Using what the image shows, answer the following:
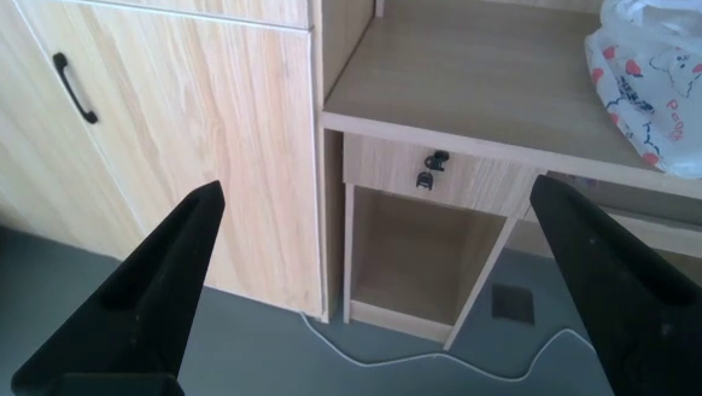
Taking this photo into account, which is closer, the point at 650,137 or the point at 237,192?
the point at 650,137

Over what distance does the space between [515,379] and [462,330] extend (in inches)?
6.38

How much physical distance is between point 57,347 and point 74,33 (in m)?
0.624

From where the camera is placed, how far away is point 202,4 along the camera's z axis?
0.463 metres

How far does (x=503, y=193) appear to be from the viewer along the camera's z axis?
1.885 ft

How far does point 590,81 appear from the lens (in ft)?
1.985

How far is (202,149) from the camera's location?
635 mm

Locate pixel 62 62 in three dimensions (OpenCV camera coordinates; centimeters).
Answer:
(-42.2, -19.8, 56.2)

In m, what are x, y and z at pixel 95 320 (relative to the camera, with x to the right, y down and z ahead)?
(-0.050, 0.024, 0.074)

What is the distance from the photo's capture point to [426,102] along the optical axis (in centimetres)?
55.6

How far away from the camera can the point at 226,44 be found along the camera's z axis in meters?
0.492

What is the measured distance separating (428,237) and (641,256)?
0.994 meters

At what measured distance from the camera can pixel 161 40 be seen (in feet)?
1.671

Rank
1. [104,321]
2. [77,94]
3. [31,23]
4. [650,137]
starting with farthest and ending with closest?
[77,94], [31,23], [650,137], [104,321]

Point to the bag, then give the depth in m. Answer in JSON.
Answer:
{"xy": [665, 82], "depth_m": 0.469}

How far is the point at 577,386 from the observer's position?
94.6 cm

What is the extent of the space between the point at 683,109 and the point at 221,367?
986mm

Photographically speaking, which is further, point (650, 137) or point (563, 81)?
point (563, 81)
